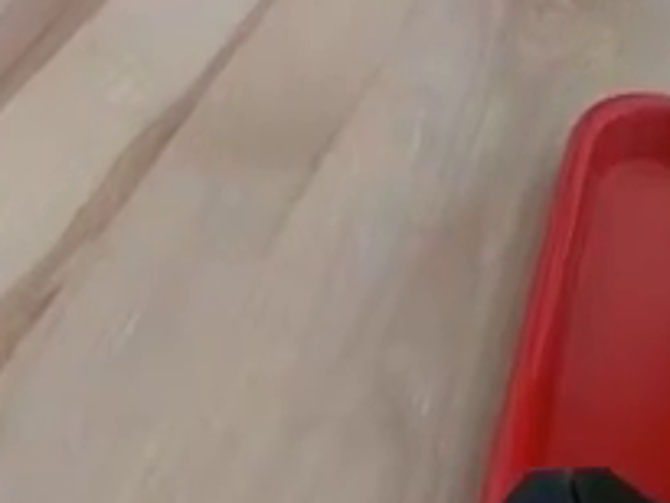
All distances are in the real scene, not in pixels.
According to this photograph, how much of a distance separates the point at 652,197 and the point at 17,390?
256 mm

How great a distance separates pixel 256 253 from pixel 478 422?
0.09 meters

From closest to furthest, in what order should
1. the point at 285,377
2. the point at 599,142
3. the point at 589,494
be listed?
the point at 589,494, the point at 285,377, the point at 599,142

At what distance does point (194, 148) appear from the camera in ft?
1.18

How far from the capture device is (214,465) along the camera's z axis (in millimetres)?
289

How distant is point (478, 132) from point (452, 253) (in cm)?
6.7

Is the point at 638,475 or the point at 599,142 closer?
the point at 638,475

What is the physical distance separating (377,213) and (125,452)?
0.417ft

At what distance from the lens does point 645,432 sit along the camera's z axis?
344 mm

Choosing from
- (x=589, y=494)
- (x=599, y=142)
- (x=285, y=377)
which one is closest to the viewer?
(x=589, y=494)

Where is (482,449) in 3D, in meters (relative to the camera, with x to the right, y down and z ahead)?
(0.045, 0.061, 0.321)

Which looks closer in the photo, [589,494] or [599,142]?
[589,494]

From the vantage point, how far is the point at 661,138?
0.43m

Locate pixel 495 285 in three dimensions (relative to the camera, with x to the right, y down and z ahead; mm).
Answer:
(56, 12, 366)

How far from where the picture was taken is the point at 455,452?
31.8cm

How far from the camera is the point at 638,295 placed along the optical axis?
38.5cm

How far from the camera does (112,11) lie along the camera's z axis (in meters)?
0.39

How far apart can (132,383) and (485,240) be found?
0.14m

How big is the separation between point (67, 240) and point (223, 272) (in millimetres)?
46

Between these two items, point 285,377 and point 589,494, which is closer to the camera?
point 589,494

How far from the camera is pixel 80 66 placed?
0.37 m

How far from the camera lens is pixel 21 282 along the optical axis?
1.004 feet

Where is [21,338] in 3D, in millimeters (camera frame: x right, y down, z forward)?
(-82, 24, 295)
